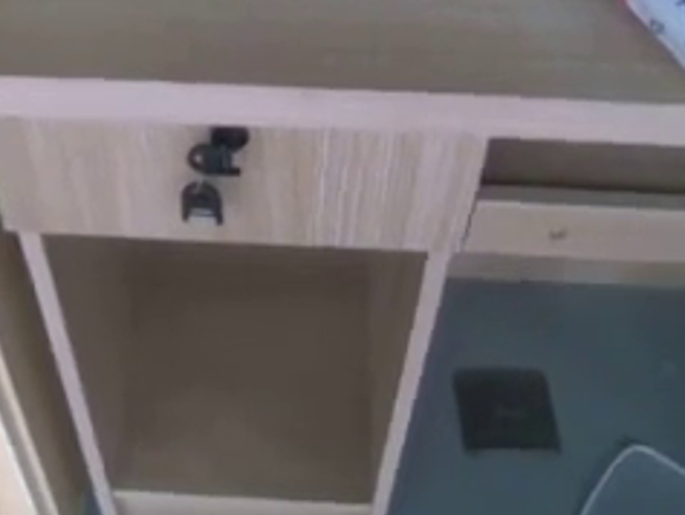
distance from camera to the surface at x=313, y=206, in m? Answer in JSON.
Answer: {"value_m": 0.550}
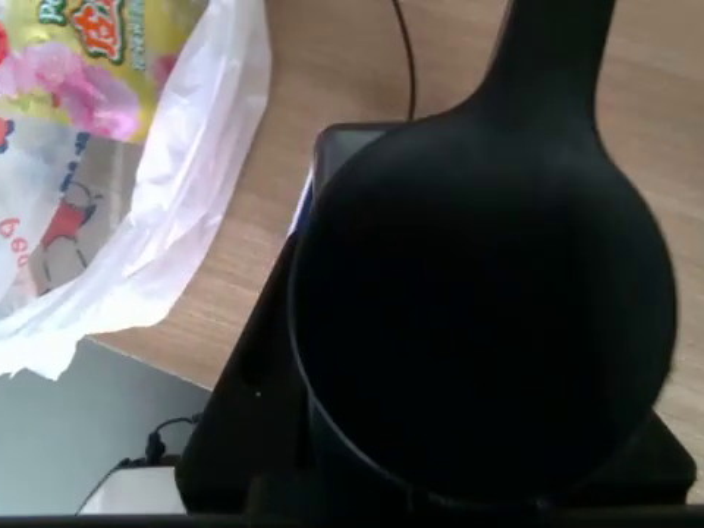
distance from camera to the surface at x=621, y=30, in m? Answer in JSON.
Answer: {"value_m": 0.370}
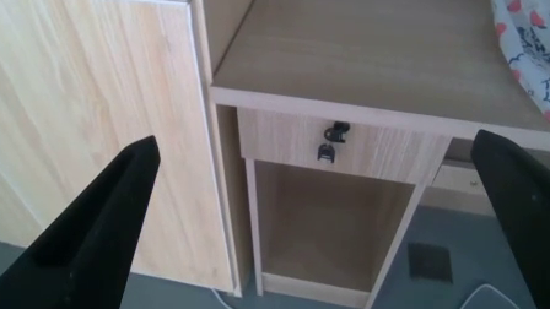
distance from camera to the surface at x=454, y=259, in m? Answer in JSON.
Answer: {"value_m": 1.058}
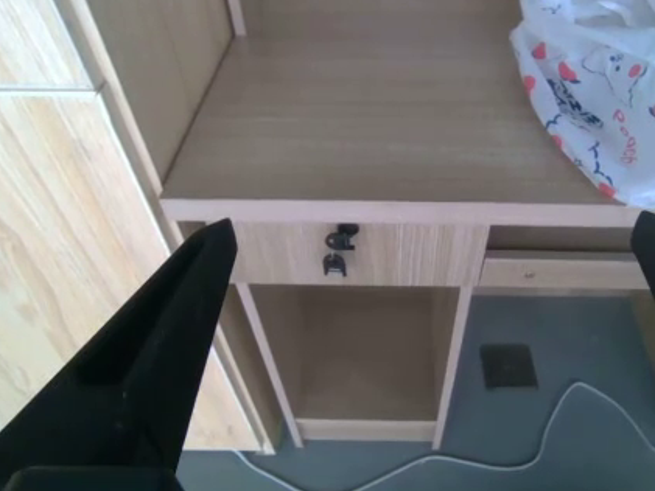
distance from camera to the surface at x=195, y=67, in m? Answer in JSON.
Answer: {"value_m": 0.554}
